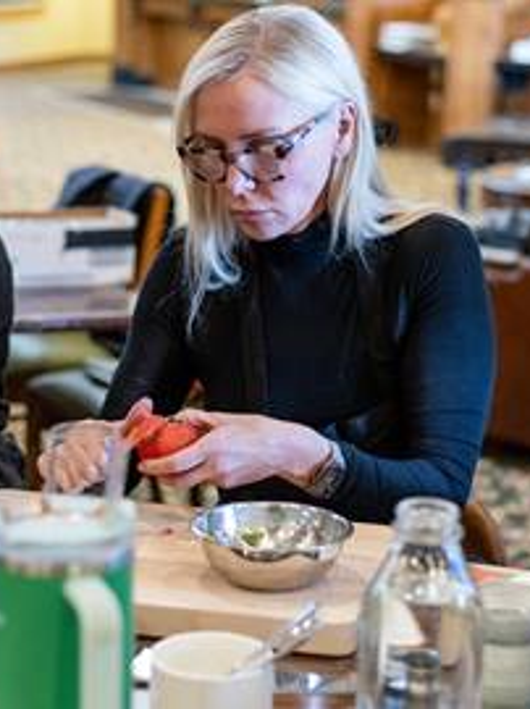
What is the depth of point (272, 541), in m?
1.96
